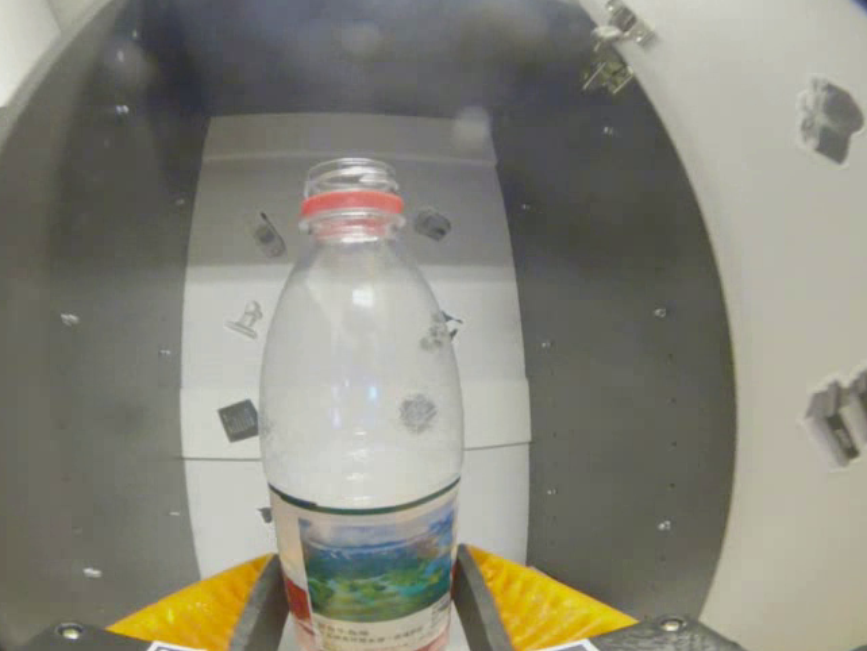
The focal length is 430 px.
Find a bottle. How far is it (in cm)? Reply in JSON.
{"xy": [359, 439], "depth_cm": 10.4}
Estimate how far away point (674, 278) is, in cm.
22.9
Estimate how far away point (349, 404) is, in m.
0.106
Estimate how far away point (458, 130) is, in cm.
52.8
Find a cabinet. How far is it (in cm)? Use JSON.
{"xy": [51, 385], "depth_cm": 18.1}
